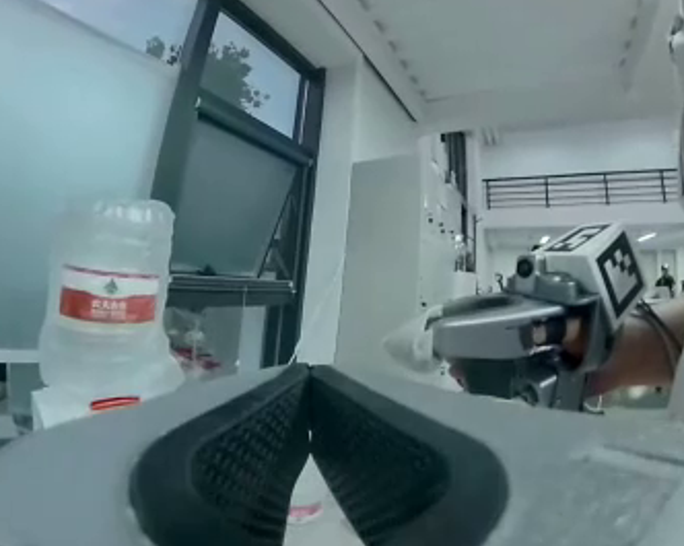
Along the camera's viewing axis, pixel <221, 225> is 1.5 m out.
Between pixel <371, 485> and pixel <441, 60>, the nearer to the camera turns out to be pixel <371, 485>.
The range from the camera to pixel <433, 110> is 2.8 m.
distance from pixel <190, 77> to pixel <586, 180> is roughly 8.6 m
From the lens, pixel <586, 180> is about 6.4 m away.
